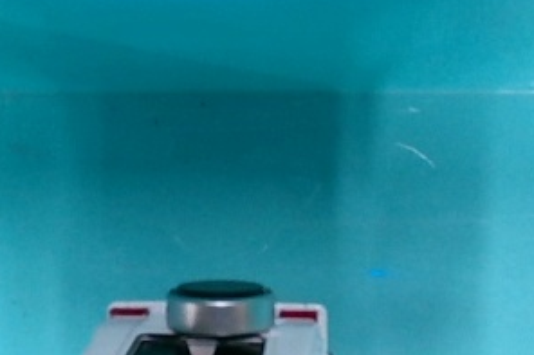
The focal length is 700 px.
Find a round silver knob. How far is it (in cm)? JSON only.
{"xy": [206, 309], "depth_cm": 13.1}
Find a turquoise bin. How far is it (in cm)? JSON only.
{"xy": [486, 96], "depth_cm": 18.0}
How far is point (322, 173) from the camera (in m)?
0.188
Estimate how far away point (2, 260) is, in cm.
20.7
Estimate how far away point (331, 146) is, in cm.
18.7
